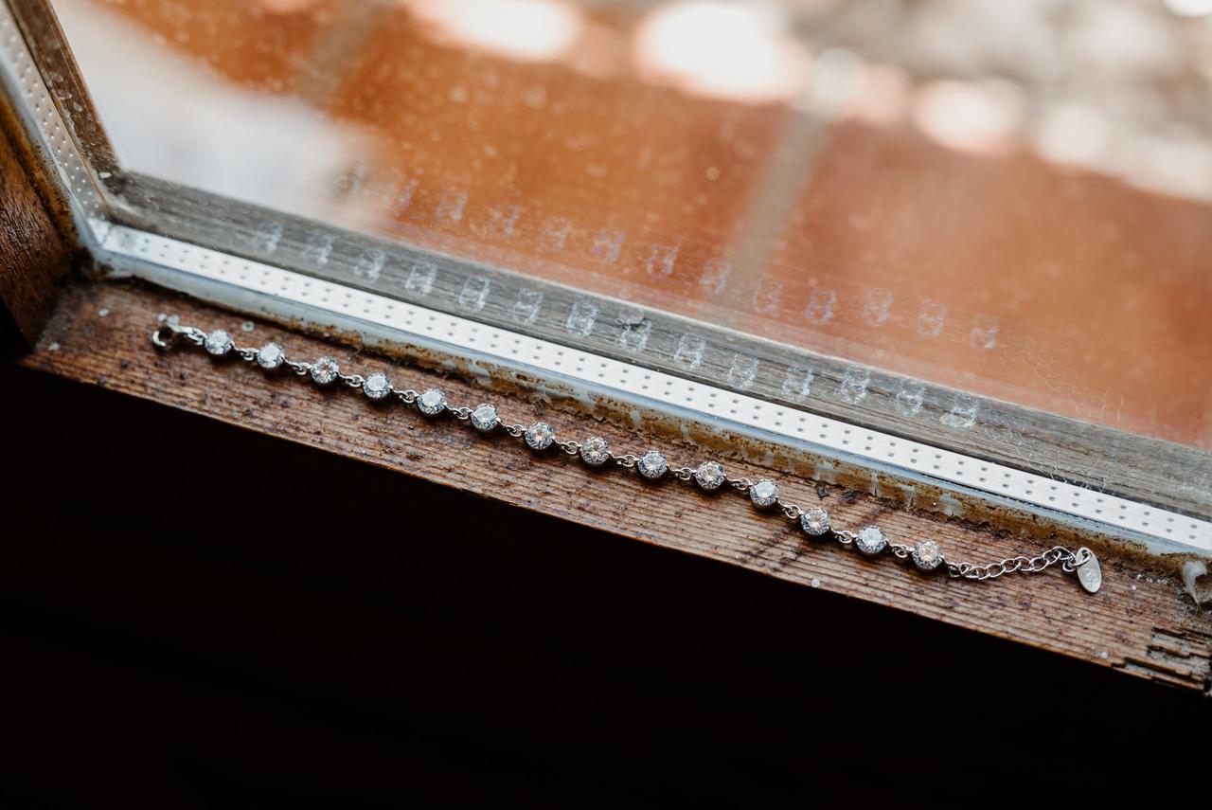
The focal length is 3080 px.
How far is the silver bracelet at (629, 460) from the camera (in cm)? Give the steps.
Opposite edges: (150, 340), (1101, 585)
Actual size: about 20.8 cm
Size in pixels = sqrt((1101 - 150)^2 + (585 - 340)^2) = 982 px
Distance from the camera = focal length * actual size / size in pixels = 3080 * 20.8 / 982 = 65.2 cm
